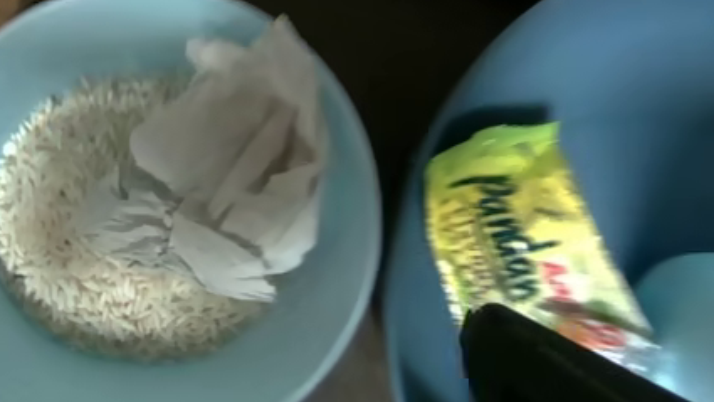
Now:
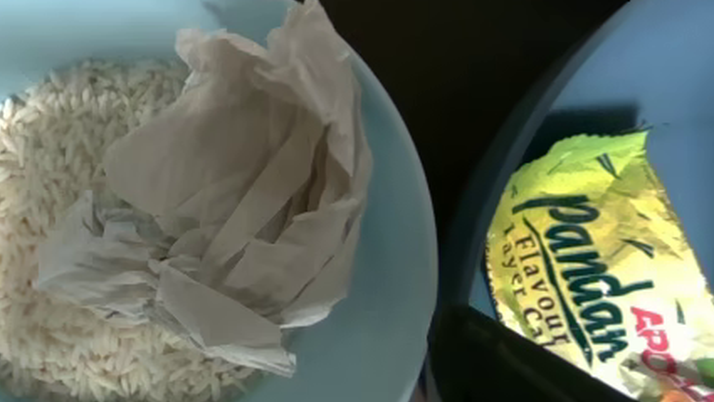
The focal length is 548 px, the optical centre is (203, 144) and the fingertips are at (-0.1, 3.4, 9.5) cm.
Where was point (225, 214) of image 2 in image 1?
[221, 178]
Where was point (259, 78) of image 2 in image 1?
[245, 75]
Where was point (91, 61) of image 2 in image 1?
[114, 69]
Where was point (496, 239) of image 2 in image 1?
[436, 208]
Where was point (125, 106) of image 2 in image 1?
[141, 104]
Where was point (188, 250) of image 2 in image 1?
[193, 206]
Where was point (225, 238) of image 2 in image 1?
[221, 195]
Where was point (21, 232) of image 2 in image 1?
[59, 202]
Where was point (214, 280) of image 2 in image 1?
[213, 225]
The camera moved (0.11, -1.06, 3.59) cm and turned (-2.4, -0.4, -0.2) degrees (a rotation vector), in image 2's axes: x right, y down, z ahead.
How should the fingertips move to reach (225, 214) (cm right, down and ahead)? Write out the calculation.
In image 1: (221, 178)
Lens distortion: small
Without the rotation = (221, 178) rotated by (2.4, 0.4, 0.2) degrees = (225, 155)
Shift in y = 155 - 214 = -59 px
Pixels from centre = 155 - 144 = 11 px
Depth = (focal length * move down - pixels from centre * move ahead) / shift = (548 * (-1.06) - 11 * 3.59) / (-59) = (-580.88 - 39.49) / (-59) = -620.37 / (-59) = 10.5 cm
Right of the camera = (x - centre x) * depth / focal length = (225 - 203) * 10.5 / 548 = 0.4 cm
Down from the camera = (y - centre y) * depth / focal length = (214 - 144) * 10.5 / 548 = 1.3 cm
From the fingertips = (right, down, depth) - fingertips = (0.4, 1.3, 10.5) - (-0.1, 3.4, 9.5) = (0.5, -2.1, 1.0) cm
If I closed now, would that point be between the fingertips? no
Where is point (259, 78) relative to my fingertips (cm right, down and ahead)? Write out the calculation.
In image 1: (245, 75)
Lens distortion: small
Without the rotation = (245, 75) rotated by (2.4, 0.4, 0.2) degrees = (249, 52)
Shift in y = 52 - 78 = -26 px
Pixels from centre = 52 - 144 = -92 px
Depth = (focal length * move down - pixels from centre * move ahead) / shift = (548 * (-1.06) - (-92) * 3.59) / (-26) = (-580.88 - (-330.28)) / (-26) = -250.6 / (-26) = 9.6 cm
Right of the camera = (x - centre x) * depth / focal length = (259 - 203) * 9.6 / 548 = 1.0 cm
Down from the camera = (y - centre y) * depth / focal length = (78 - 144) * 9.6 / 548 = -1.2 cm
From the fingertips = (right, down, depth) - fingertips = (1.0, -1.2, 9.6) - (-0.1, 3.4, 9.5) = (1.1, -4.6, 0.1) cm
If I closed now, would that point be between the fingertips? no
